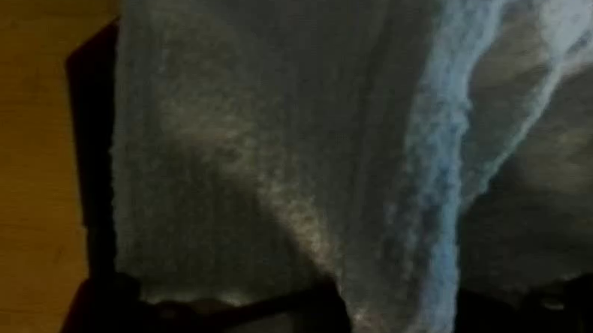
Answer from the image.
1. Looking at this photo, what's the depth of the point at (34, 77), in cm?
27.4 centimeters
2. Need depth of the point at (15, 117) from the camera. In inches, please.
11.3 inches
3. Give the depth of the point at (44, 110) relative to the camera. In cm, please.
28.3 centimeters
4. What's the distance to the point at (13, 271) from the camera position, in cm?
33.9 centimeters
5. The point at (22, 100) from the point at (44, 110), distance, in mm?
13 millimeters
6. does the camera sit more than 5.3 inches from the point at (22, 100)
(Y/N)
Y
